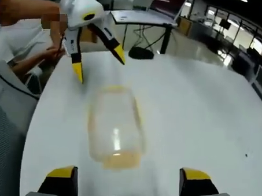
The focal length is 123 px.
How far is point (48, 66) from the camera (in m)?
0.55
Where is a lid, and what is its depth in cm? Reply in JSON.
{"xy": [113, 126], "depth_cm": 25.0}
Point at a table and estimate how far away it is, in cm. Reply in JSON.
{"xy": [208, 107], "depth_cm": 31.1}
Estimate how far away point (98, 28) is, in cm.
21.6
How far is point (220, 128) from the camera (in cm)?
26.9
